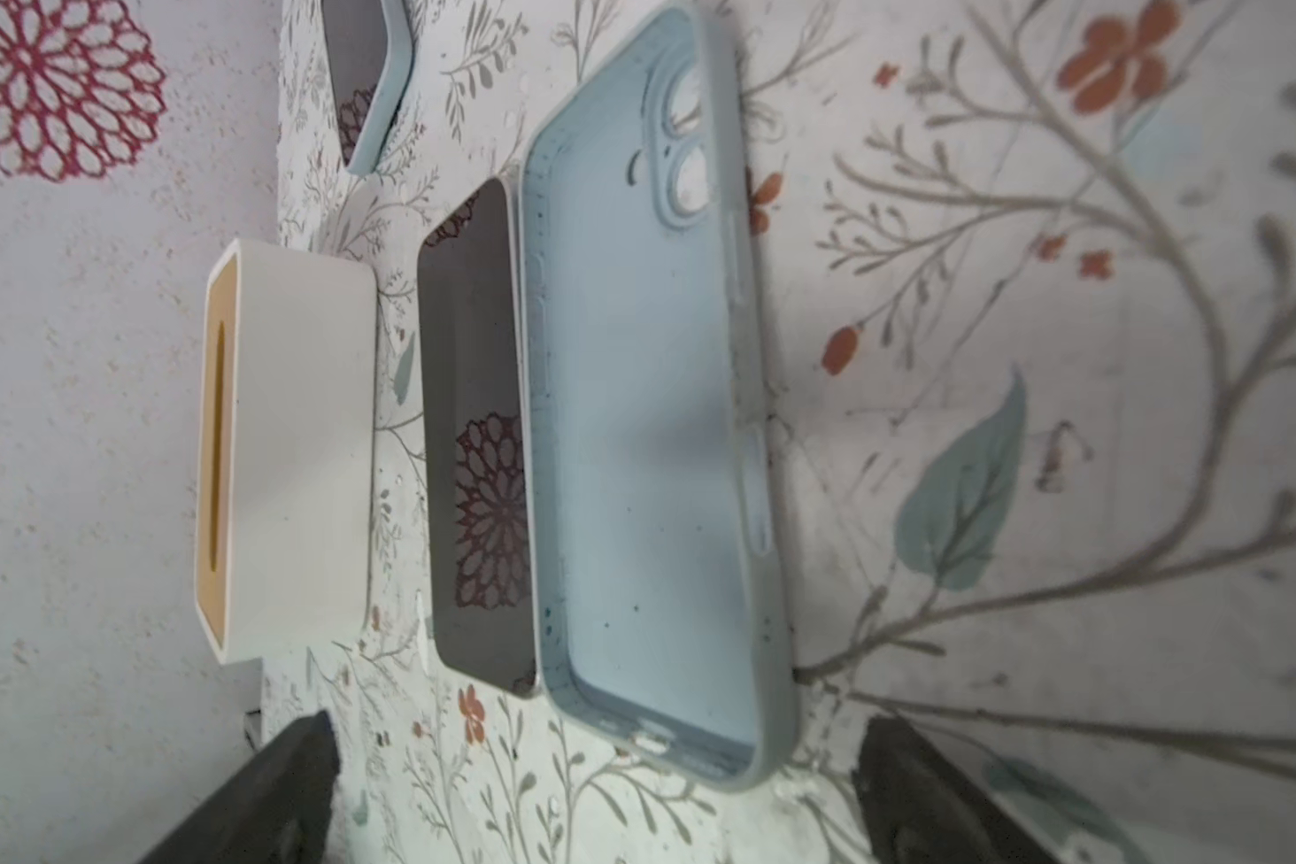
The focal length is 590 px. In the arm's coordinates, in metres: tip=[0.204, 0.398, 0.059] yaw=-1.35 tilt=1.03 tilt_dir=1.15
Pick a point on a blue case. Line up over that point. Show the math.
Blue case: pixel (663, 634)
Spot straight below the gripper: (752, 704)
Gap right in the image ≈ -0.025 m
Gap up in the image ≈ 0.008 m
Image right, in the arm's axes = (cos(yaw), sin(yaw)) = (cos(-1.35), sin(-1.35)) = (0.219, -0.976)
Image up, in the arm's axes = (-sin(yaw), cos(yaw)) = (0.976, 0.219)
Move = gap right × image right + gap up × image up = -0.025 × (0.219, -0.976) + 0.008 × (0.976, 0.219) = (0.002, 0.026) m
Target = tip + move = (0.204, 0.398) + (0.002, 0.026) = (0.206, 0.424) m
Distance to move = √(0.002² + 0.026²) = 0.026 m
Already lined up (within 0.02 m)? 0.026 ≥ 0.02, so no
